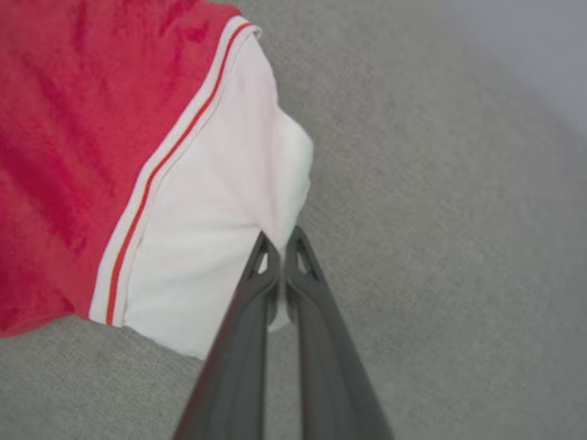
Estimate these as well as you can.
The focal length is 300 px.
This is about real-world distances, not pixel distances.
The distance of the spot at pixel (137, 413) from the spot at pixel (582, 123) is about 38 centimeters.
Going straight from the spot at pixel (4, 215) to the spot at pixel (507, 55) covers 35 centimeters.
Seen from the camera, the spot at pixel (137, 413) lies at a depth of 16 centimeters.
